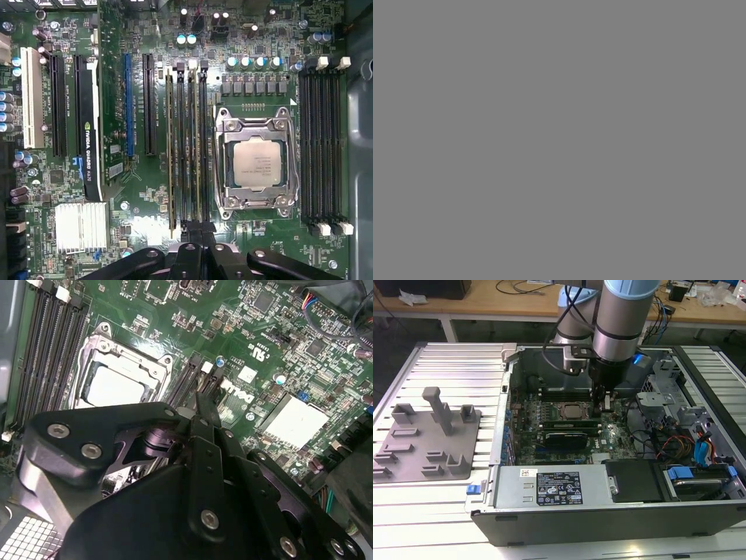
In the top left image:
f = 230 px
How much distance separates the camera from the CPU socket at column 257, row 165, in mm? 208 mm.
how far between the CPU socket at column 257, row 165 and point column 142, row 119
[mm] 113 mm.
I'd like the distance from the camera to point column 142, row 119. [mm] 212 mm.
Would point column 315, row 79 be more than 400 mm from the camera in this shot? No.
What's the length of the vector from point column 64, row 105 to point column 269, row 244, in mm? 230 mm.
